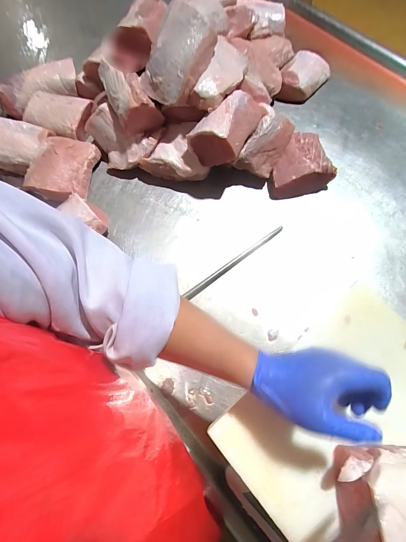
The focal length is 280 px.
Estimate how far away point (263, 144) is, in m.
0.630
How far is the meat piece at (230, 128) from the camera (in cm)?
62.6
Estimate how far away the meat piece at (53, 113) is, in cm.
71.0
